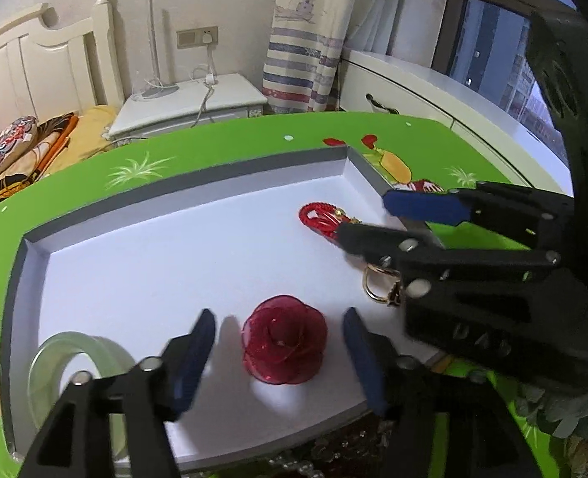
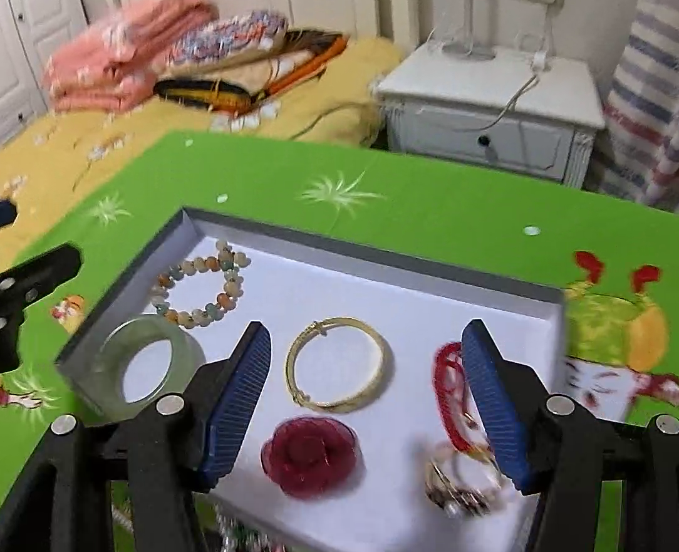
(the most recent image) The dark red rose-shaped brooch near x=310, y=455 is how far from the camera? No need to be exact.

Measured from the camera, the dark red rose-shaped brooch near x=310, y=455 is 17 centimetres away.

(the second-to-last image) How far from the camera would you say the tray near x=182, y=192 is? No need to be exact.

The tray near x=182, y=192 is at a depth of 17 centimetres.

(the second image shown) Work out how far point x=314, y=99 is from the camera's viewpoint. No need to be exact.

From the lens, point x=314, y=99 is about 85 centimetres away.

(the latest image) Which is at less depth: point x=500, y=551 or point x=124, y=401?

Measured from the camera, the closer of point x=500, y=551 and point x=124, y=401 is point x=500, y=551.

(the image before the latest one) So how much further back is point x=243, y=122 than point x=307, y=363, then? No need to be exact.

How much farther point x=243, y=122 is than point x=307, y=363 from the camera: 18 centimetres.

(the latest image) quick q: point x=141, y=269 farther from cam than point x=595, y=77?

no

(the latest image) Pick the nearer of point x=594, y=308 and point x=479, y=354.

Of point x=594, y=308 and point x=479, y=354, nearest the camera position is point x=479, y=354.

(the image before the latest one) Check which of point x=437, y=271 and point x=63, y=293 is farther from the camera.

Of point x=437, y=271 and point x=63, y=293, the one farther from the camera is point x=63, y=293.

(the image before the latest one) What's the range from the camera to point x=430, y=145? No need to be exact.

Along the camera's viewing axis, point x=430, y=145 is 31 centimetres out.

